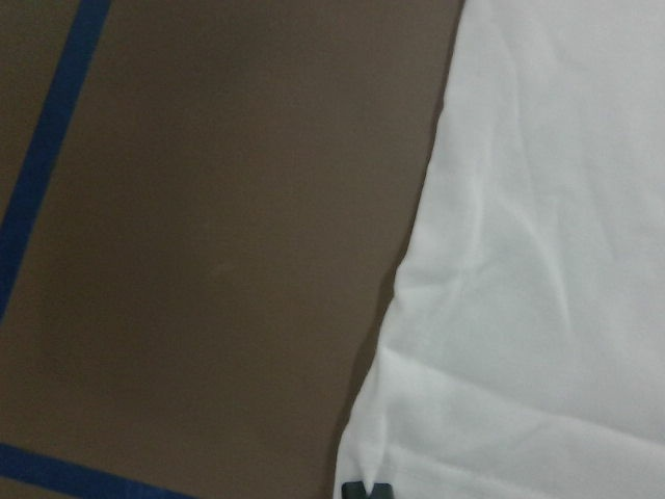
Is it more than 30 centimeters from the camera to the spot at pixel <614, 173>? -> No.
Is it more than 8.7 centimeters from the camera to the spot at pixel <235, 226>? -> Yes.
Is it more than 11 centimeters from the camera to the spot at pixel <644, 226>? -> Yes.
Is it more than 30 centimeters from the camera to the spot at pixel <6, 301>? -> No.
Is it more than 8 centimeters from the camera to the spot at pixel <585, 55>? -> Yes.
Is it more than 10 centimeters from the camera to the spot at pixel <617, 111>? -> Yes.
